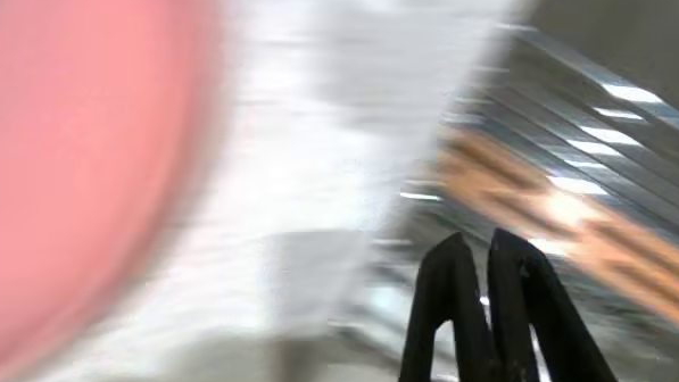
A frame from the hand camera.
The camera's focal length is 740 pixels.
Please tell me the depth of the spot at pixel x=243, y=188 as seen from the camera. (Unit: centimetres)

22.4

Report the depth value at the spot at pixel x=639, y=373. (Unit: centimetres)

47.0

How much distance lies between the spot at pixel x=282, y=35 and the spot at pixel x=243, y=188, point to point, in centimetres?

4.8

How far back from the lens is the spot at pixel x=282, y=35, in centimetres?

23.3

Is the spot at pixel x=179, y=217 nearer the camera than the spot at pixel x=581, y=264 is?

Yep

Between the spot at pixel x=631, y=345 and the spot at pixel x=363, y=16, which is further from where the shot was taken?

spot at pixel x=631, y=345

